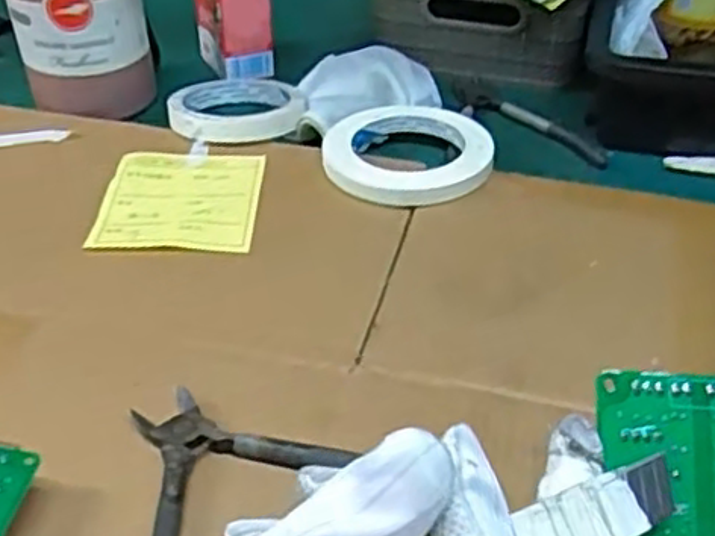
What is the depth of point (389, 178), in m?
0.62
